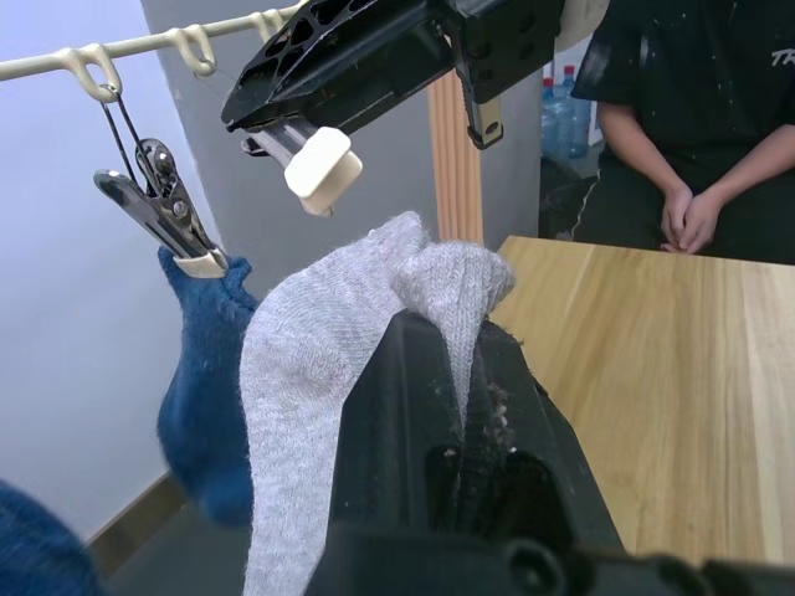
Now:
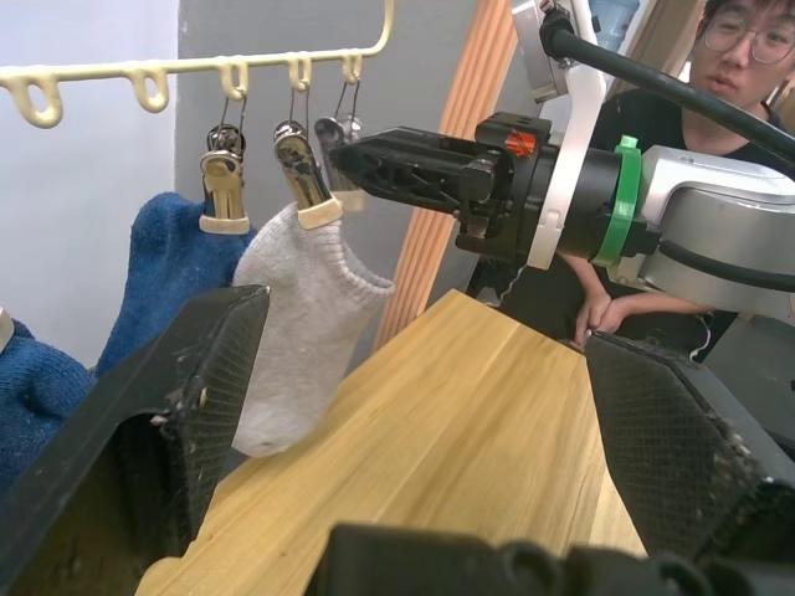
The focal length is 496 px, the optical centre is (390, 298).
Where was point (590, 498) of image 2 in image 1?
[741, 406]
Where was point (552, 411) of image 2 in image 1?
[661, 323]
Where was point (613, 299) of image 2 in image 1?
[697, 193]
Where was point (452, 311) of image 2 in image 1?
[515, 258]
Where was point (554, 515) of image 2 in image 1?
[701, 438]
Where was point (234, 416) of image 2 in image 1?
on the gripper
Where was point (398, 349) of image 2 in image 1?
hidden
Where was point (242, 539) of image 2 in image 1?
hidden
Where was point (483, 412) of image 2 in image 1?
[581, 349]
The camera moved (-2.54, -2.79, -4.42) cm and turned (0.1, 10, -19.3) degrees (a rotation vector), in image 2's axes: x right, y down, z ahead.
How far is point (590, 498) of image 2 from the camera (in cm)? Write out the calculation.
Same point in image 1: (741, 406)
Lens distortion: too large to triangulate
Depth ≈ 39.2 cm
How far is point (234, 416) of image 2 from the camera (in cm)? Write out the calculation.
Same point in image 1: it moves with the camera, so can't triangulate
Depth ≈ 8.3 cm
